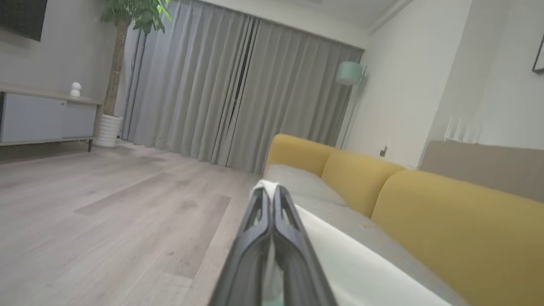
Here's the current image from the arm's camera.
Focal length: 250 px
relative depth pixel x=350, y=126 wrt pixel x=402, y=181 = 1.88 m
relative depth pixel x=239, y=121 wrt pixel x=497, y=303 = 2.85 m
relative depth pixel x=72, y=205 wrt pixel x=509, y=223 = 0.58 m
distance from camera to pixel x=243, y=186 = 2.67 m
